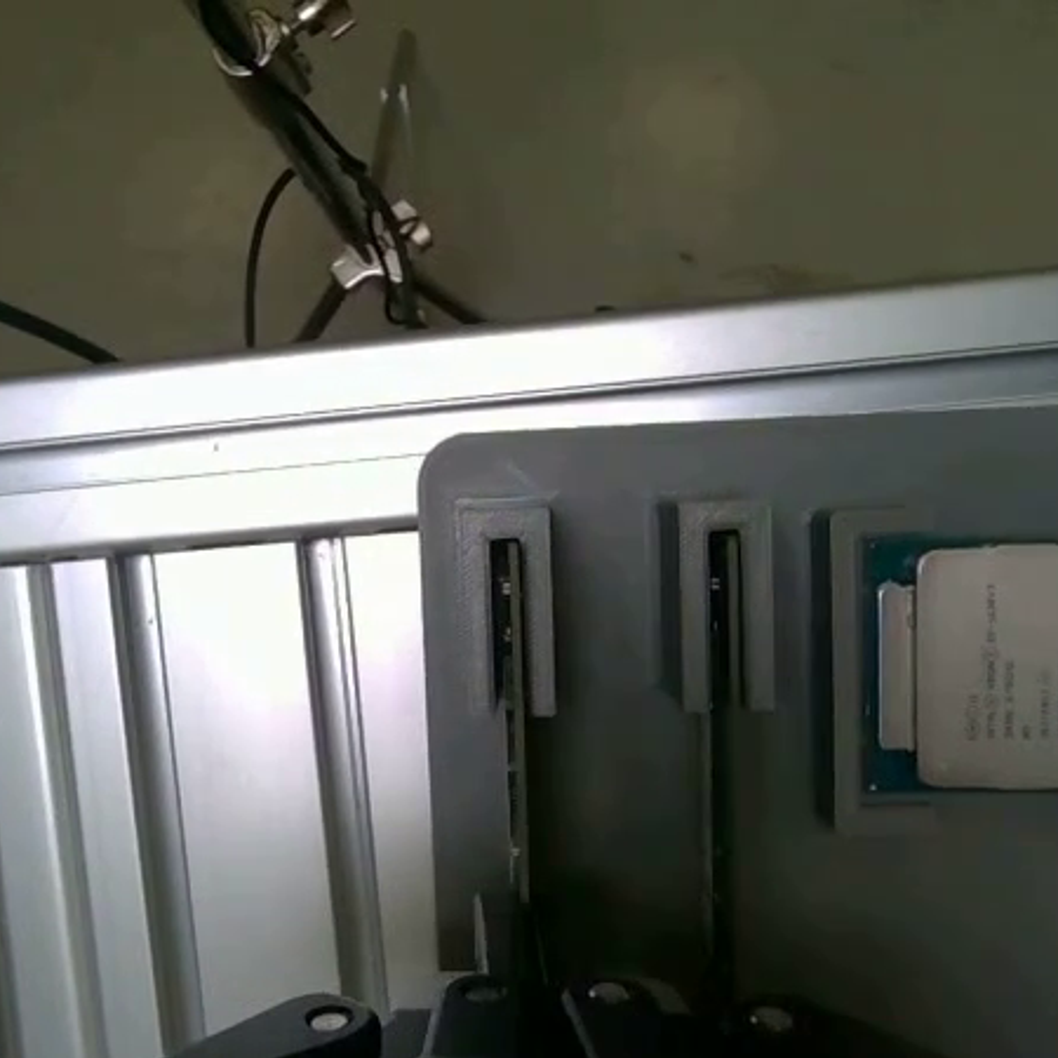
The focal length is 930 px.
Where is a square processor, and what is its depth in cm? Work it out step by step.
Position in the image: (1026, 657)
Edge pixels: (1022, 544), (1022, 788)
Apparent size = 788 - 544 = 244 px
Physical size ≈ 4.3 cm
Distance from the camera = focal length * physical size / apparent size = 930 * 4.3 / 244 = 16.4 cm
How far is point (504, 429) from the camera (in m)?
0.182
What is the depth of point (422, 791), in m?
0.186
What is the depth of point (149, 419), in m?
0.186
